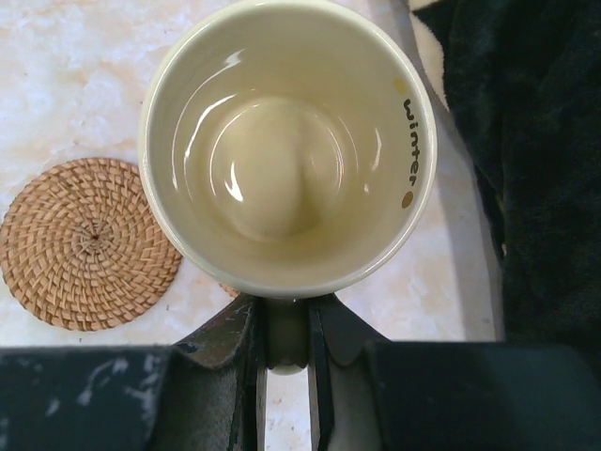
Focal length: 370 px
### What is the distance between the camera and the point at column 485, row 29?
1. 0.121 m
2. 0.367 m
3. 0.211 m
3

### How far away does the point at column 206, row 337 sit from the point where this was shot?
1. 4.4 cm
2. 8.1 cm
2

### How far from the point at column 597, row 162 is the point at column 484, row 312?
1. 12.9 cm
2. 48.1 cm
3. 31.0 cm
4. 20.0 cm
1

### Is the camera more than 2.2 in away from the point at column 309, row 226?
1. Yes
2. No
1

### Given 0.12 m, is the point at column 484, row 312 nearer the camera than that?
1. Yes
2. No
2

